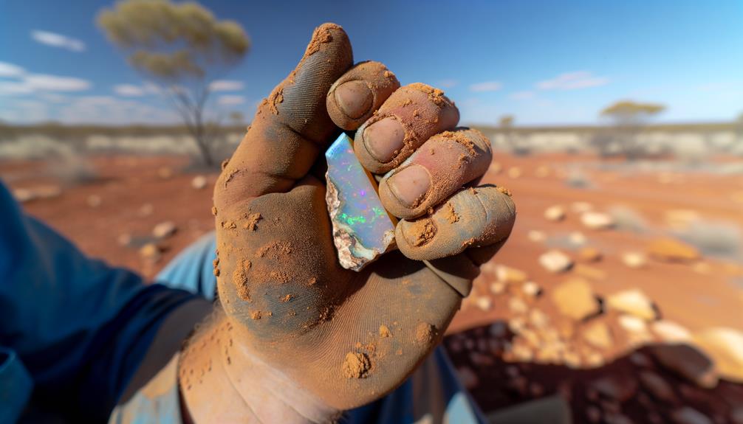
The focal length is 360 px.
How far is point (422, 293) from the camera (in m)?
0.29
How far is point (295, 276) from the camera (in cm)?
26.5
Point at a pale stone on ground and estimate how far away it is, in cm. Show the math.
Location: (632, 303)
Endpoints: (607, 296), (654, 310)
Span in the image = √((654 − 607)² + (310 − 296)²) = 49 px
Actual span ≈ 9.6 cm
Distance = focal length × actual span ÷ span in the image = 360 × 9.6 ÷ 49 = 70.5 cm
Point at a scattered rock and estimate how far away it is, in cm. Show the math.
Location: (687, 363)
Endpoints: (650, 346), (717, 379)
Span in the image = √((717 − 650)² + (379 − 346)²) = 75 px
Actual span ≈ 11.9 cm
Distance = focal length × actual span ÷ span in the image = 360 × 11.9 ÷ 75 = 57.1 cm
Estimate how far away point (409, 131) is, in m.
0.24
